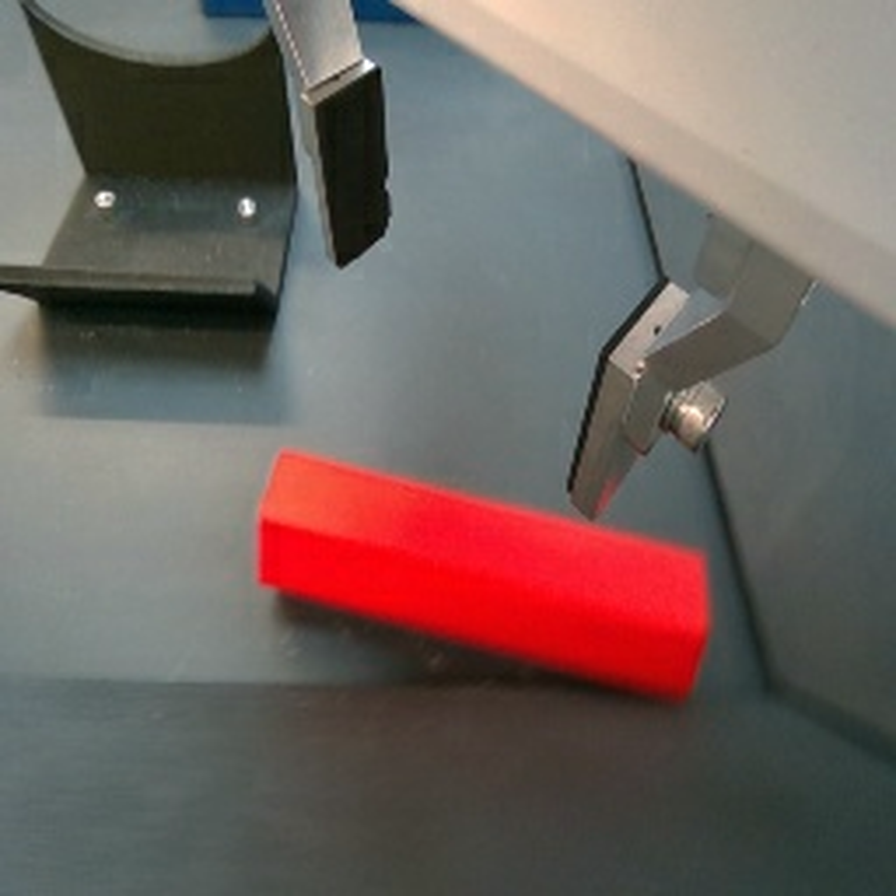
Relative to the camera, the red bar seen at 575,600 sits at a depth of 17.7 centimetres.
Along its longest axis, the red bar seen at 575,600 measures 14.7 centimetres.
